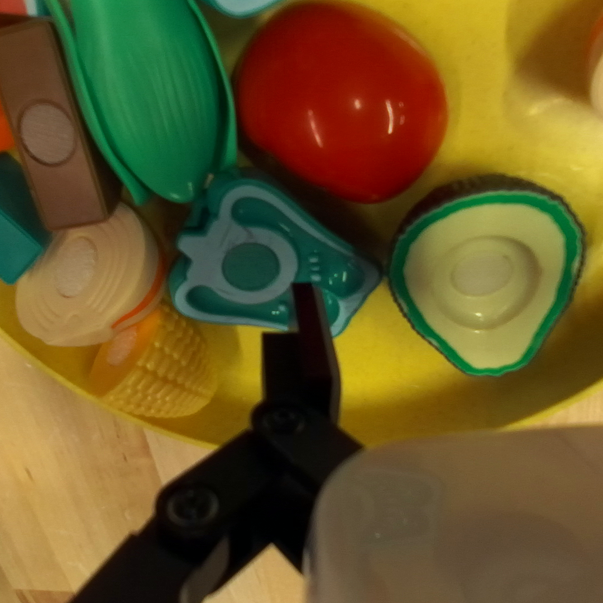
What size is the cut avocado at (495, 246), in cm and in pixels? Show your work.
Actual size ≈ 5.2 cm
Edges: (433, 344), (536, 185)
Size in the image = √((536 - 433)² + (344 - 185)²) = 189 px
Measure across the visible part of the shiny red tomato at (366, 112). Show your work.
Actual size ≈ 5.5 cm
Edges: (253, 37), (433, 157)
Size in the image = √((433 - 253)² + (157 - 37)²) = 216 px
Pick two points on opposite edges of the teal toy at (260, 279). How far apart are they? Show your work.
Actual size ≈ 4.1 cm
Edges: (227, 324), (308, 215)
Size in the image = √((308 - 227)² + (324 - 215)²) = 136 px
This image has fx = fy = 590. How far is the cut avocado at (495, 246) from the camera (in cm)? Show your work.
Distance from the camera = focal length · actual size / size in the image = 590 · 5.2 / 189 = 16.2 cm
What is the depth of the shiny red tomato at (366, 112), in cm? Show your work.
Distance from the camera = focal length · actual size / size in the image = 590 · 5.5 / 216 = 15.0 cm
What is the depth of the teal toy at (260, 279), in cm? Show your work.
Distance from the camera = focal length · actual size / size in the image = 590 · 4.1 / 136 = 17.8 cm
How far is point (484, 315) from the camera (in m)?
0.168
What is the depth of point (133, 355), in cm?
18.3
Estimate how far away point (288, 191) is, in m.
0.164
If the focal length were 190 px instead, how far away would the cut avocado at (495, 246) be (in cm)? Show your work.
Distance from the camera = focal length · actual size / size in the image = 190 · 5.2 / 189 = 5.2 cm
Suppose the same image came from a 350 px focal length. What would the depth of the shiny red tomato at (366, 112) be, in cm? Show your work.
Distance from the camera = focal length · actual size / size in the image = 350 · 5.5 / 216 = 8.9 cm
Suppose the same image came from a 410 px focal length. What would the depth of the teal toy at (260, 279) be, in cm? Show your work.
Distance from the camera = focal length · actual size / size in the image = 410 · 4.1 / 136 = 12.4 cm
